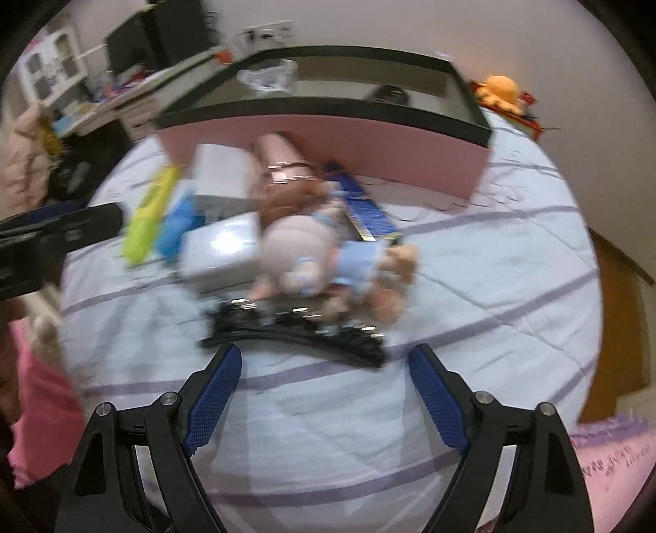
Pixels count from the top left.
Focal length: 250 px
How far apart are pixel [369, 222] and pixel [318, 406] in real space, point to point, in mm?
97

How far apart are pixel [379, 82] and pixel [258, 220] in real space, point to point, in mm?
299

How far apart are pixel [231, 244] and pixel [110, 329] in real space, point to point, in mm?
108

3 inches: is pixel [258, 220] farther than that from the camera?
yes

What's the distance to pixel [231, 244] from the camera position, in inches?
5.0

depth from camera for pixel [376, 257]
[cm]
10.7

